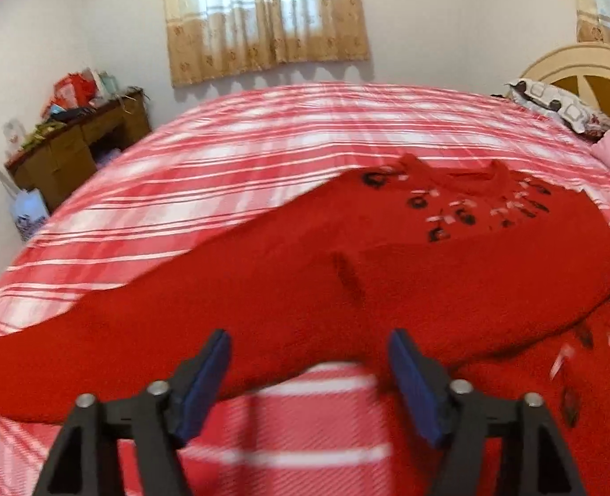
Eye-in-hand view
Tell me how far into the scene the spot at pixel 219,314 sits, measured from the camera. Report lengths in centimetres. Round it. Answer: I'd estimate 17 centimetres.
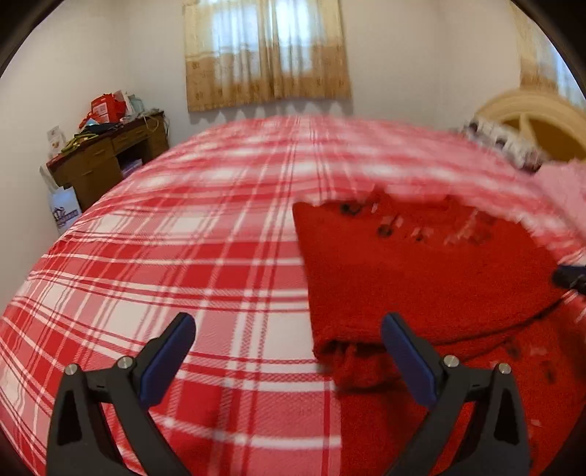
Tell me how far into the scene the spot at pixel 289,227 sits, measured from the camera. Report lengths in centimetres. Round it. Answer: I'd estimate 27 centimetres.
